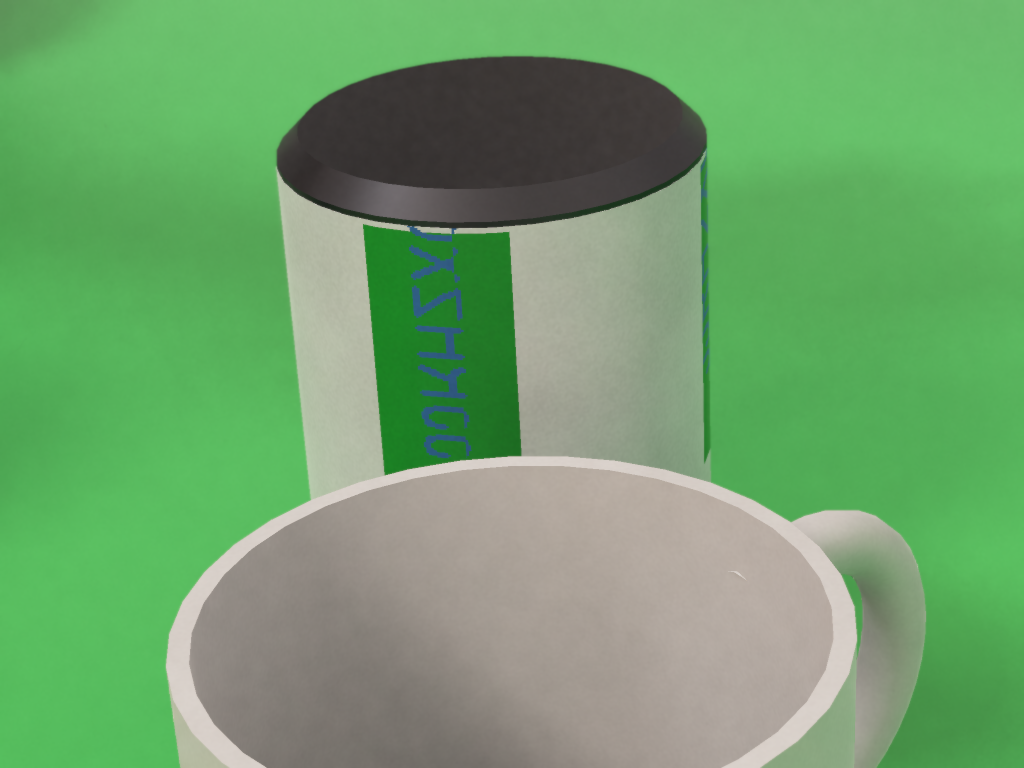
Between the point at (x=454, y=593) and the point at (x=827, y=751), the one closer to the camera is the point at (x=827, y=751).
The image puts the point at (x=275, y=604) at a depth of 322 mm.
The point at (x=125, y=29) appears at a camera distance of 806 mm.
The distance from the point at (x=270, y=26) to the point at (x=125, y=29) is 54 mm.
